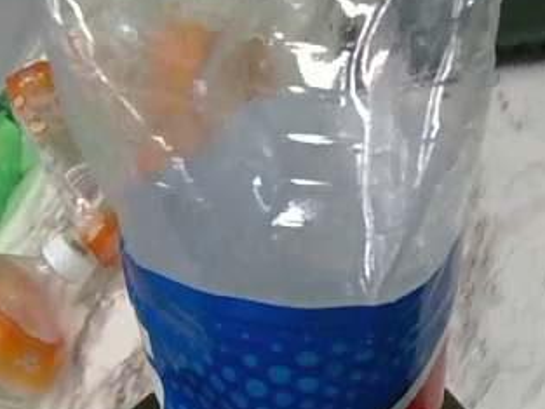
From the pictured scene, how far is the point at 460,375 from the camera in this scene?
0.324m

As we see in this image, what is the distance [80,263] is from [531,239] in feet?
0.913

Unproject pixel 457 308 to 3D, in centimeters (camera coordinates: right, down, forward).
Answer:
(9.4, 5.3, 33.9)

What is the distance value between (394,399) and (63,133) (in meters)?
0.457

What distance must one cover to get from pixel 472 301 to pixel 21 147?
39.6 centimetres

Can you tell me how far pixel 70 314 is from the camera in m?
0.478

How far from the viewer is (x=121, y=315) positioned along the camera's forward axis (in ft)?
1.487

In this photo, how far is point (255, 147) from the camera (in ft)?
0.233

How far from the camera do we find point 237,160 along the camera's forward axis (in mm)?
71

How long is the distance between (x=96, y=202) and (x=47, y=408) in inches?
5.43

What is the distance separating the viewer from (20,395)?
43.3 centimetres

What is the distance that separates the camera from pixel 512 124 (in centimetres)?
37.8

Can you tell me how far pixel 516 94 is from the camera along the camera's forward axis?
386 millimetres

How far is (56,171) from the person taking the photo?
0.484 m

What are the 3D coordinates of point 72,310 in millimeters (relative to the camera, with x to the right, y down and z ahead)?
(-137, 74, 479)

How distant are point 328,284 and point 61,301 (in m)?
0.433

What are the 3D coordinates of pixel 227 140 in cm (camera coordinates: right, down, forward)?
(-0.4, -0.6, 7.2)
